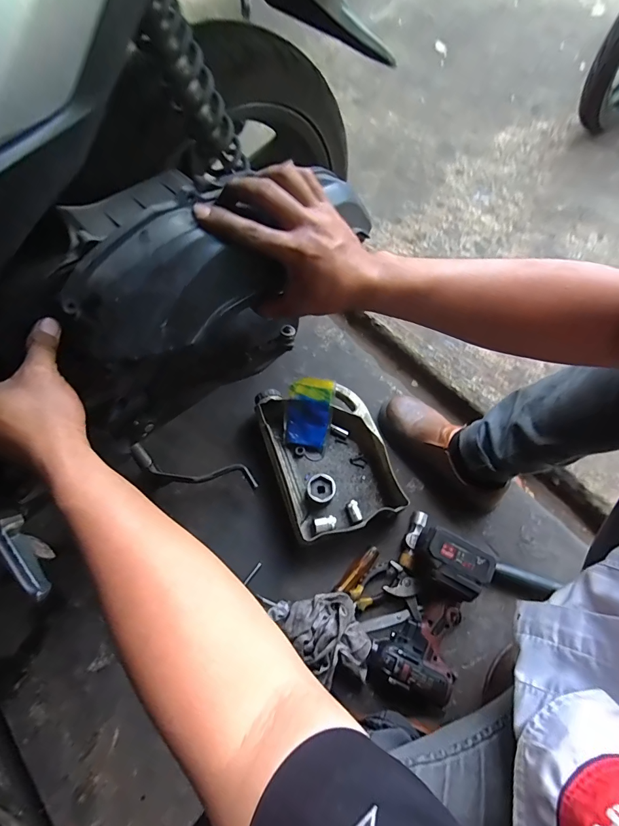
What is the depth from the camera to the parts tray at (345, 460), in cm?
74.6
